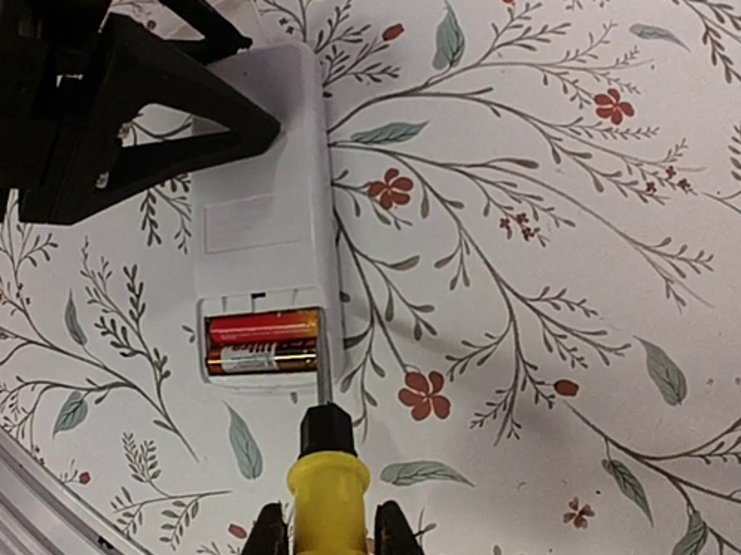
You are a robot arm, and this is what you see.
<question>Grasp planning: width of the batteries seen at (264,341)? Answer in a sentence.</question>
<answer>The real-world width of the batteries seen at (264,341) is close to 2.1 centimeters.</answer>
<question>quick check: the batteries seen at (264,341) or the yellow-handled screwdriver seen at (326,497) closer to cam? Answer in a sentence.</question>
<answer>Comparing how far the batteries seen at (264,341) and the yellow-handled screwdriver seen at (326,497) are from the camera, the nearer is the yellow-handled screwdriver.</answer>
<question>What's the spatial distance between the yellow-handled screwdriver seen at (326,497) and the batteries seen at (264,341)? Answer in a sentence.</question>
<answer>The yellow-handled screwdriver seen at (326,497) and the batteries seen at (264,341) are 8.7 centimeters apart.</answer>
